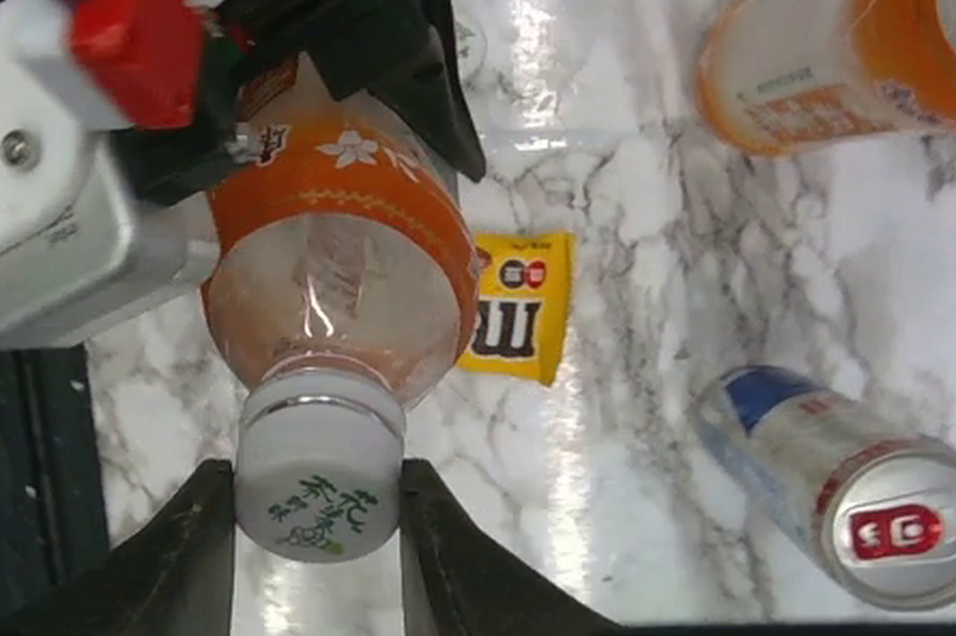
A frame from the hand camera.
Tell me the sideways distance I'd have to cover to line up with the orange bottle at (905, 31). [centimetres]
My estimate is 13.0 centimetres to the right.
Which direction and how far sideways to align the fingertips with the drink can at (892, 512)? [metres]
0.163 metres to the right, roughly.
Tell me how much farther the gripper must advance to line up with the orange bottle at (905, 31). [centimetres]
Still 9.6 centimetres.
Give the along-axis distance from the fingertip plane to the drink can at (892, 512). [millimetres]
43 millimetres forward.
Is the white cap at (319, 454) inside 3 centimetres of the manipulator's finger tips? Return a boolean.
true
